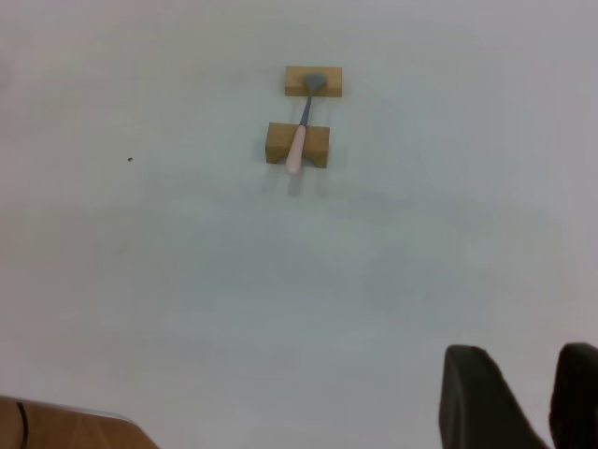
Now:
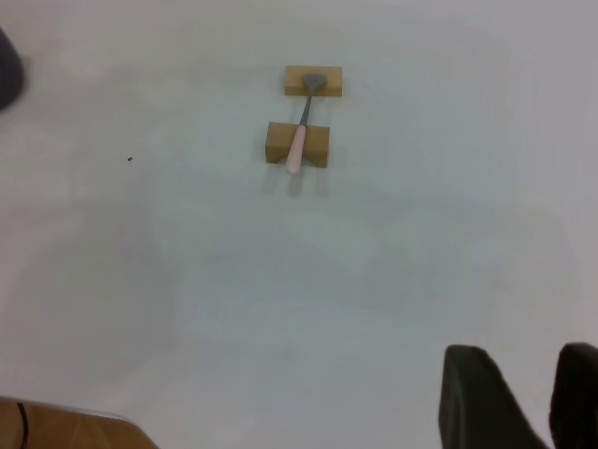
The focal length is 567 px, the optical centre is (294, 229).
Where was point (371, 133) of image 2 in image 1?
[371, 133]
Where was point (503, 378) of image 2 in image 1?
[502, 378]
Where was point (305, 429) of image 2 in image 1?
[304, 429]
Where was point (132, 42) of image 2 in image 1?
[132, 42]
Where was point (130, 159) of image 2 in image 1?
[130, 159]
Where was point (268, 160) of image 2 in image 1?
[268, 160]
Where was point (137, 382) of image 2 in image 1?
[137, 382]
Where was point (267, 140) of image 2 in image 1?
[267, 141]
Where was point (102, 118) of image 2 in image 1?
[102, 118]
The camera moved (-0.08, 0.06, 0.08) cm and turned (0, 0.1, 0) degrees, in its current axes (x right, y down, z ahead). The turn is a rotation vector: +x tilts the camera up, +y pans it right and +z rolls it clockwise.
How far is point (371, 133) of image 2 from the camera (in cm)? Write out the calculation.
In image 1: (371, 133)
Lens distortion: small
Without the rotation = (371, 133) rotated by (0, -0.1, 0) degrees = (370, 133)
Disparity in x = 370 - 371 = -1 px, too small to triangulate
Depth by eye ≈ 58.3 cm
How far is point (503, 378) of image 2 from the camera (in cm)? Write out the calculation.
In image 1: (502, 378)
Lens distortion: small
Without the rotation = (502, 378) rotated by (0, -0.1, 0) degrees = (501, 378)
Disparity in x = 501 - 503 = -2 px, too small to triangulate
Depth by eye ≈ 45.5 cm
